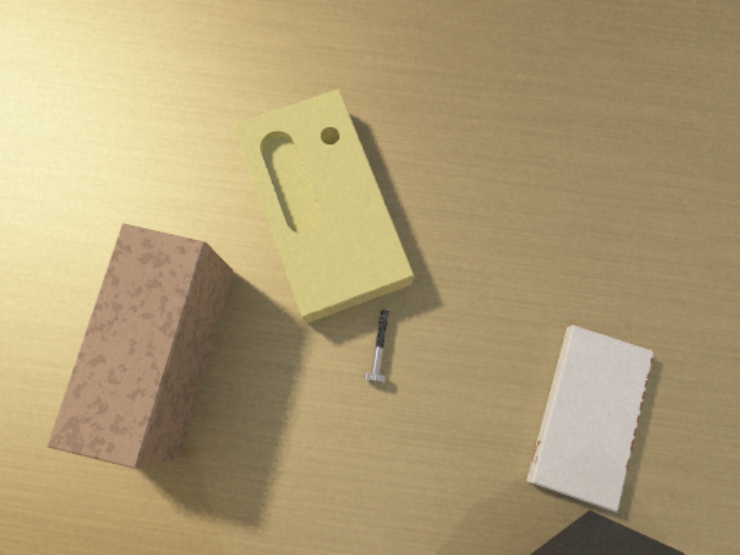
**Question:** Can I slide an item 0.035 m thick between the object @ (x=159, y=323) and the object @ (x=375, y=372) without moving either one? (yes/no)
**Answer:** yes

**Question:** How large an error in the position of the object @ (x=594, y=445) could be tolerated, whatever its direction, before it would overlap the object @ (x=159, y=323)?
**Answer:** 0.143 m

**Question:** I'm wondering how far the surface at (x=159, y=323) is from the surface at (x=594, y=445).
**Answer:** 0.178 m

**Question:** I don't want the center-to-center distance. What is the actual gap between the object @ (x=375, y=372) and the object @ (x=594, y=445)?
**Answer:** 0.069 m

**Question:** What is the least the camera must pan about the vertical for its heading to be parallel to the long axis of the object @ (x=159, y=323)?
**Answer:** 12°

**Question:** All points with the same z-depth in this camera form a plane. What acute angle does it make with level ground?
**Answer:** 12°

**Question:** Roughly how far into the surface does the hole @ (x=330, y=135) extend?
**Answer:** 0.011 m

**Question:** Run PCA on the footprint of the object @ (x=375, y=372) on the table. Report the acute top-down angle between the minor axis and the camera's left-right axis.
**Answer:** 8°

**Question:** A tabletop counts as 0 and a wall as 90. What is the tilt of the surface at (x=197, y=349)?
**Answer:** 90°

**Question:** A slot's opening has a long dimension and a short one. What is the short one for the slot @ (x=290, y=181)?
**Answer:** 0.015 m

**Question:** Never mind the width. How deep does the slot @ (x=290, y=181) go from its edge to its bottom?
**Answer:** 0.006 m

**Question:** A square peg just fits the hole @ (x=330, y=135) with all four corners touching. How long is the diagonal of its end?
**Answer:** 0.009 m

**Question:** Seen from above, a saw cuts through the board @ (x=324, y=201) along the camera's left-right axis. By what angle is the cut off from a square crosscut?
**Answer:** 22°

